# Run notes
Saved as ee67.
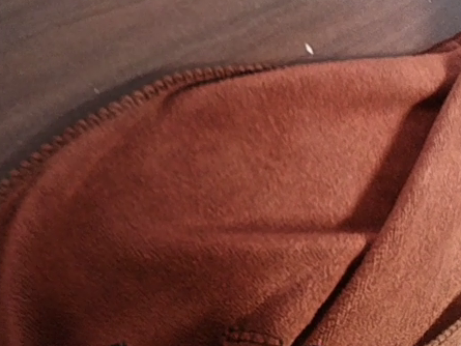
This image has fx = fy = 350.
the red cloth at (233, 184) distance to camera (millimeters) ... 139
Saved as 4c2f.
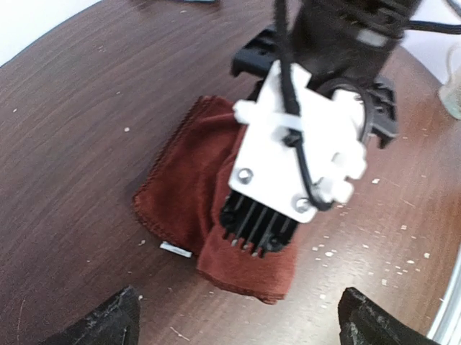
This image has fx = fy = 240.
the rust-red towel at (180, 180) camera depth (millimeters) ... 199
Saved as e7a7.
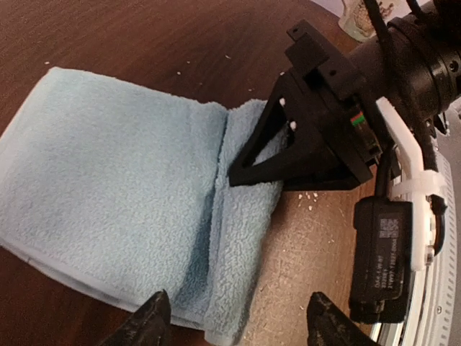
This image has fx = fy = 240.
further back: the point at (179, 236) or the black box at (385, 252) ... point at (179, 236)
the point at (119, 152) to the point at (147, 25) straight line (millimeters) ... 191
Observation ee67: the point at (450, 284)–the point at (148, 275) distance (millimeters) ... 156
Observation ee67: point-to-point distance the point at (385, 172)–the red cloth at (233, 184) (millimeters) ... 80
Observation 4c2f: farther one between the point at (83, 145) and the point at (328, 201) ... point at (83, 145)
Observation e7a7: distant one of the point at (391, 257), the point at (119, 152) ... point at (119, 152)
